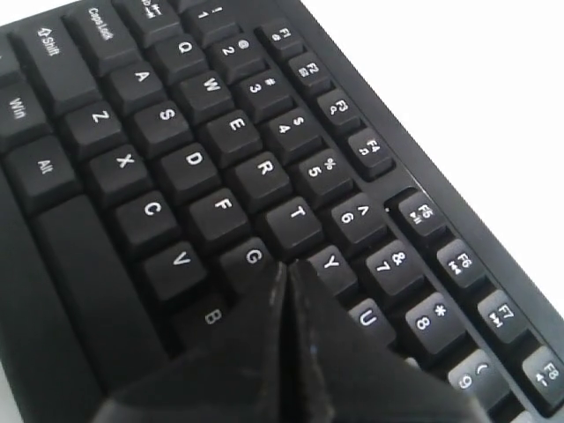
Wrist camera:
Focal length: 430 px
what is distance between the keys at (193, 166) and point (137, 240)
Answer in cm.
Answer: 3 cm.
distance camera point (336, 18)
A: 21 cm
B: 10 cm
Answer: A: 21 cm
Work out how far point (137, 240) is from the camera's viewpoint.
A: 5 cm
B: 8 cm
C: 13 cm
D: 21 cm
Answer: C: 13 cm
For point (108, 395) and the keys at (193, 166), whose distance to the camera is larger?
A: point (108, 395)
B: the keys at (193, 166)
Answer: B: the keys at (193, 166)
What's the camera depth reading for point (172, 31)?
A: 57 cm
B: 16 cm
C: 37 cm
D: 25 cm
Answer: B: 16 cm
Determine the distance from point (221, 236) to point (512, 204).
A: 4 cm
B: 7 cm
C: 2 cm
D: 12 cm
Answer: D: 12 cm
